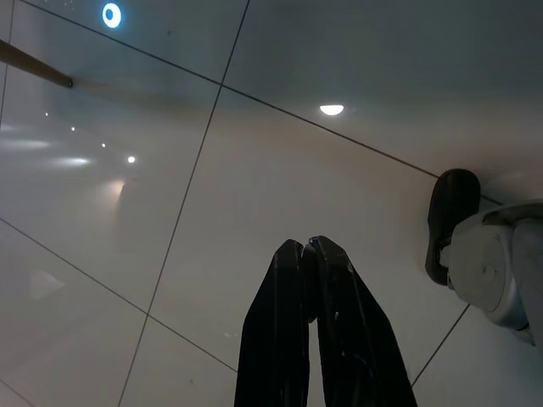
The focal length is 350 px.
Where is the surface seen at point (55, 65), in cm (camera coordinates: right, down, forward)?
(-53.9, -33.8, 84.6)

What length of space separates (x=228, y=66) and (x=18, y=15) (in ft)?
1.945

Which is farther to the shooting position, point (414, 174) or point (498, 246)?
point (414, 174)

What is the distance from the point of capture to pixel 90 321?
34.99 inches

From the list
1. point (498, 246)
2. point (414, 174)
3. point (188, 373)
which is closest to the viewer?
point (498, 246)

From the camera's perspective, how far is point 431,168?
1.924 feet

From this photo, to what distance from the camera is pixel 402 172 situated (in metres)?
0.590

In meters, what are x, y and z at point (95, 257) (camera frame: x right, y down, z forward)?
(-0.443, 0.135, 0.852)

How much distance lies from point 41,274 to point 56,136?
1.219 ft

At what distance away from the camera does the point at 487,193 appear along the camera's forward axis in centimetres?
57.1

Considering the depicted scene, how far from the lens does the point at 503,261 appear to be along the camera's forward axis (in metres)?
0.245

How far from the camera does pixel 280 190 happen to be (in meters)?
0.665

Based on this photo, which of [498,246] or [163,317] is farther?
[163,317]

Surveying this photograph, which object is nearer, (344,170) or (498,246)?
(498,246)

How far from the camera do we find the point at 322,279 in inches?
3.17

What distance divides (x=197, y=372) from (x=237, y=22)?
0.758 m

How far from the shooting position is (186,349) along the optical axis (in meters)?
0.797

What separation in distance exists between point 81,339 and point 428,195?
2.996 feet

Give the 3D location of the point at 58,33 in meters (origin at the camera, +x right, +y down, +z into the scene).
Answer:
(-0.520, -0.409, 0.830)

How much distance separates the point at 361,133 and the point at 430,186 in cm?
14.7

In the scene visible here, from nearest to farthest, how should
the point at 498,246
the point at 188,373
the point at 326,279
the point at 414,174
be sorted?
the point at 326,279
the point at 498,246
the point at 414,174
the point at 188,373

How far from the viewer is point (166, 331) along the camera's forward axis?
809 mm

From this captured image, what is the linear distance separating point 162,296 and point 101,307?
198mm
